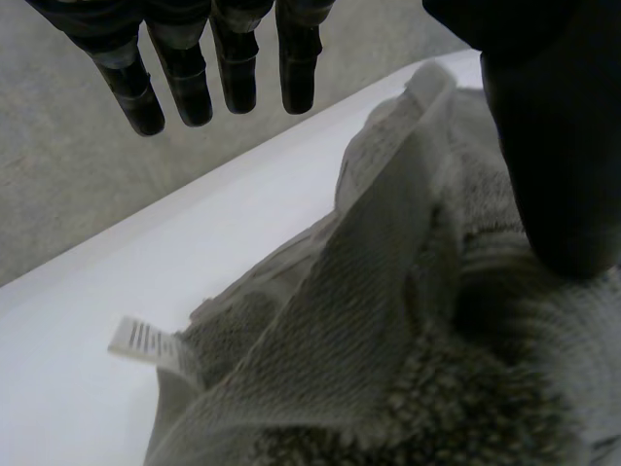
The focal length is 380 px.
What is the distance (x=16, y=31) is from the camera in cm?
51.3

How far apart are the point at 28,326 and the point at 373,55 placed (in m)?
0.80

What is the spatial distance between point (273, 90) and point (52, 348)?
574 millimetres

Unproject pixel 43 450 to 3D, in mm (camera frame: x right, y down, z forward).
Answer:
(-146, 120, 207)

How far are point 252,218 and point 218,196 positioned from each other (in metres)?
0.14

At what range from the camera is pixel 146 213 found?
1.970 feet

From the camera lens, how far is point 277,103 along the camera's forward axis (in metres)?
0.74

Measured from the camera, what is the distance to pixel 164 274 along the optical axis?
360mm

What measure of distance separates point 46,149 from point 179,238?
0.30m

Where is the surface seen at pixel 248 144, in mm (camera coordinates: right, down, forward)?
(-117, -167, 722)

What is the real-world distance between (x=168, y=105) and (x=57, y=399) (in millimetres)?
506

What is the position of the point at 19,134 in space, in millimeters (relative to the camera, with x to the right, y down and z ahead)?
(-409, -138, 534)

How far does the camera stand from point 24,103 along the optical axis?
1.742ft

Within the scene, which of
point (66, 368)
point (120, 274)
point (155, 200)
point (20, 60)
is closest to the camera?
point (66, 368)

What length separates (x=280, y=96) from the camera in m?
0.74

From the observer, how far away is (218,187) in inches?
22.55

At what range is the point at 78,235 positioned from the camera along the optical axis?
23.44 inches

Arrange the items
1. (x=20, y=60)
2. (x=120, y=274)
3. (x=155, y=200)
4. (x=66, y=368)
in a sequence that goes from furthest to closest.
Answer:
(x=155, y=200) > (x=20, y=60) > (x=120, y=274) > (x=66, y=368)

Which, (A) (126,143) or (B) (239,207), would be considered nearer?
(B) (239,207)

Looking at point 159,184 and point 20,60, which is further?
point 159,184

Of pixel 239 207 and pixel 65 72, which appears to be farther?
pixel 65 72

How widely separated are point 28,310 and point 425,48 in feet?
3.11

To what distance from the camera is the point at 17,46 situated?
0.52 metres
